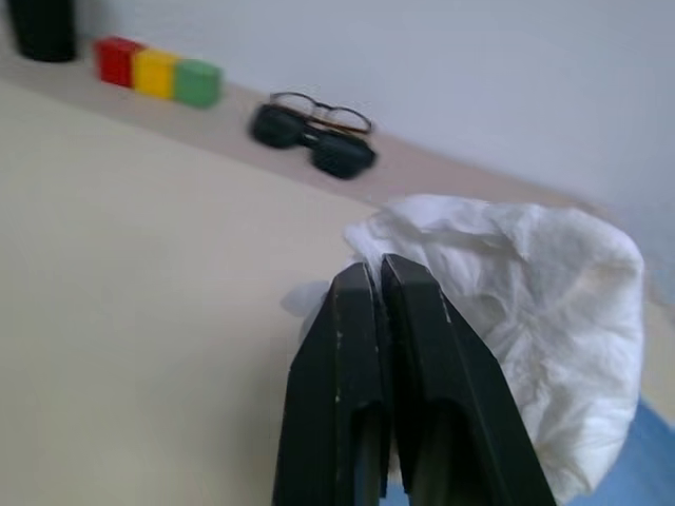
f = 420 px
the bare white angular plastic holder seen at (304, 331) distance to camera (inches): Not in the image
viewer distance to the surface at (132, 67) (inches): 18.3
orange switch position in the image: Can't see any orange switch
